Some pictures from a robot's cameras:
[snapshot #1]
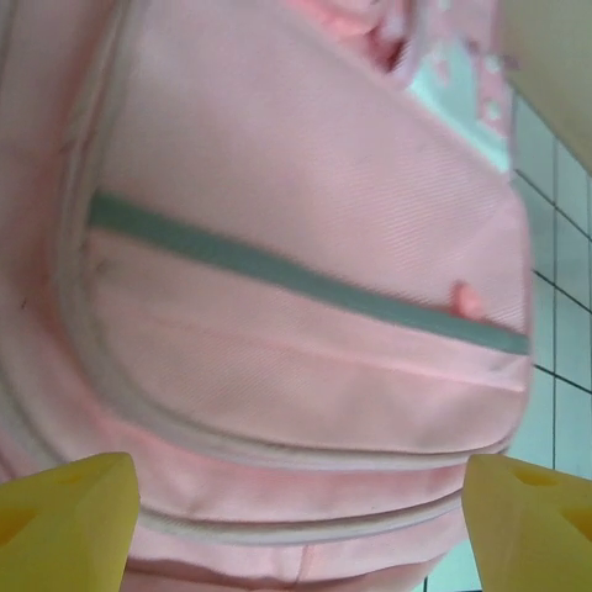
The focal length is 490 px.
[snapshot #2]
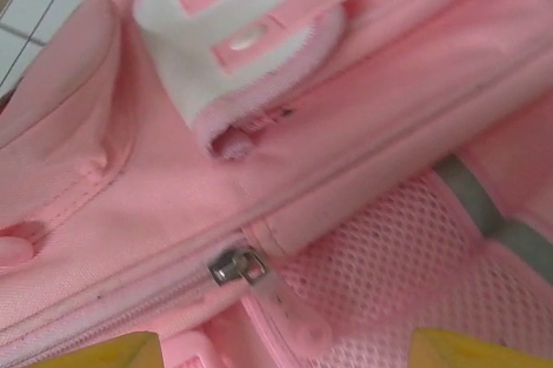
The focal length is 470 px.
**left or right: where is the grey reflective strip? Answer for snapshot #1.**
left

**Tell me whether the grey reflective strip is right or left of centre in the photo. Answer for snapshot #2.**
right

